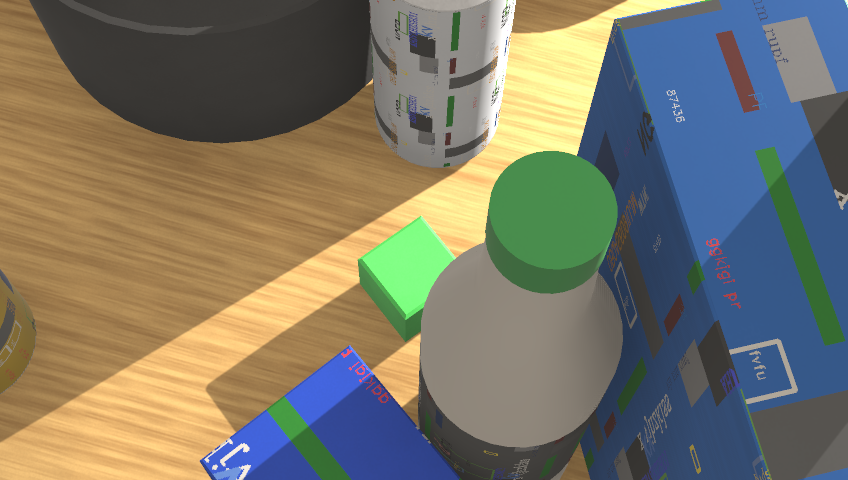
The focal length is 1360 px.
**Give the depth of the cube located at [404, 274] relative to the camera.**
20.6 inches or so.

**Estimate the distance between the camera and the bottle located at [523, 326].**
Approximately 13.8 inches.

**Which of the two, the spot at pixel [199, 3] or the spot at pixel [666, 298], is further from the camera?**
The spot at pixel [199, 3] is the farther one.

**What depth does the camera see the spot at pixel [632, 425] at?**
The camera is 17.0 inches from the spot at pixel [632, 425].

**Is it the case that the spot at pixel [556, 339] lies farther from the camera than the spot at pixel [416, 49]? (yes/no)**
No

